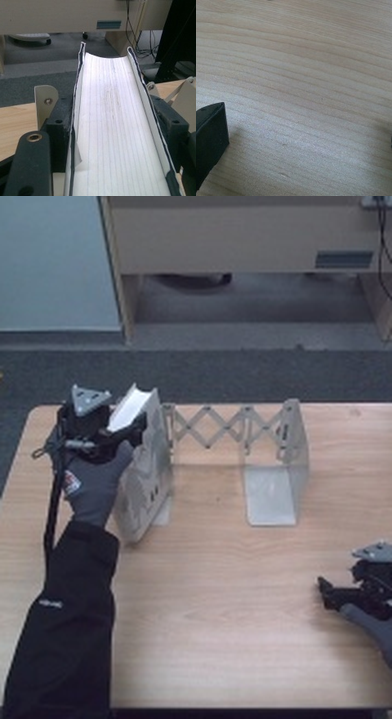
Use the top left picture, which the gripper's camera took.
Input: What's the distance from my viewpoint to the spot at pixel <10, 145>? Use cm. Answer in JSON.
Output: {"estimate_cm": 30.1}
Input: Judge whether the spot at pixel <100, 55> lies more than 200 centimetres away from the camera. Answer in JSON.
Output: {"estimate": false}
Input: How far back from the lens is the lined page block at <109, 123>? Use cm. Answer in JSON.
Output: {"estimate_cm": 8.8}
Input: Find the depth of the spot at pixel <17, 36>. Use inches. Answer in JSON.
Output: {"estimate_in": 61.8}
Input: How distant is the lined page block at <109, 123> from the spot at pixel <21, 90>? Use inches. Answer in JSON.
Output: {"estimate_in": 48.3}
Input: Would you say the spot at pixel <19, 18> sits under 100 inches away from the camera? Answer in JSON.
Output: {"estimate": true}
